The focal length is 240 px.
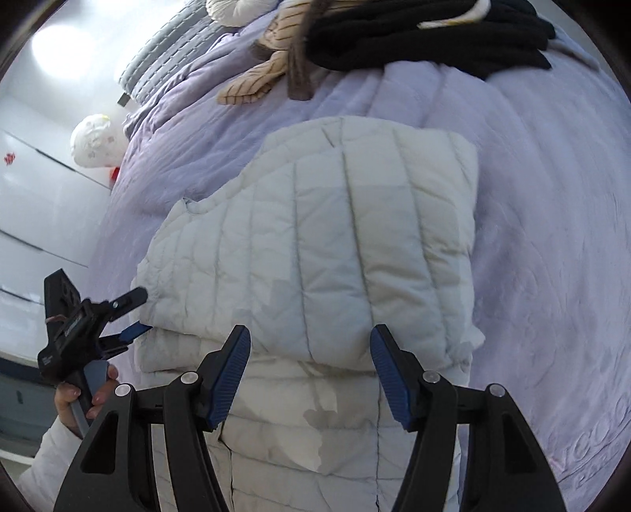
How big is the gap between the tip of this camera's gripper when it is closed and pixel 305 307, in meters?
0.018

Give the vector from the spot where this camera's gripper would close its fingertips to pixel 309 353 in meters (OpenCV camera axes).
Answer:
(-0.001, 0.014, 0.007)

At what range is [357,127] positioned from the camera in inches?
7.45

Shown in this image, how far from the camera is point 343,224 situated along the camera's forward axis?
0.465 feet

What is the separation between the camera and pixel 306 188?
0.537 feet

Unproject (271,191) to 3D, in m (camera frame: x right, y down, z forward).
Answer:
(-0.030, -0.061, 0.183)

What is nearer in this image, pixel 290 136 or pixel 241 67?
pixel 290 136

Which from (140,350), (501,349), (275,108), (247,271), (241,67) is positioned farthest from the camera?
(241,67)

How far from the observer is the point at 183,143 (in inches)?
20.85

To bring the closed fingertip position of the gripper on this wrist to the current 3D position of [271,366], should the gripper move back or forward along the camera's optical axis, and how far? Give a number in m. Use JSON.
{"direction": "forward", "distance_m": 0.035}

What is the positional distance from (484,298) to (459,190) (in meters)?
0.072

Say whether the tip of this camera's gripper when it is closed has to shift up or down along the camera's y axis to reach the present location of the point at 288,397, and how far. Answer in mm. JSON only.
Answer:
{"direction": "down", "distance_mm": 53}

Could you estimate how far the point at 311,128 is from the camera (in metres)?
0.215

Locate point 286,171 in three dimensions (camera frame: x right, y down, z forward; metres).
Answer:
(-0.018, -0.078, 0.183)

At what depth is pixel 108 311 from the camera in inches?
6.84

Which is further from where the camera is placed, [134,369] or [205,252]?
[134,369]

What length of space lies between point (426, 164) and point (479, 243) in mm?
66

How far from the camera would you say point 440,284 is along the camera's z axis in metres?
0.111

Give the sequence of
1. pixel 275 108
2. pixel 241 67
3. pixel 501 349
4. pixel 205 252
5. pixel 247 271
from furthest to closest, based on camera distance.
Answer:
pixel 241 67, pixel 275 108, pixel 205 252, pixel 247 271, pixel 501 349

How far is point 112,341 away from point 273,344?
0.257 m

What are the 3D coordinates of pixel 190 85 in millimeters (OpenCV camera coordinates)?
(-441, -677, 623)

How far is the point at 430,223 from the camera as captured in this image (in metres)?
0.118

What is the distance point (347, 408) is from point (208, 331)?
4.93 inches

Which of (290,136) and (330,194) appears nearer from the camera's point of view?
(330,194)

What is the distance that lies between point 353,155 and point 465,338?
0.448 ft

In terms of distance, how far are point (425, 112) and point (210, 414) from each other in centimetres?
27.0

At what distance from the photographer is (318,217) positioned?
0.151 meters
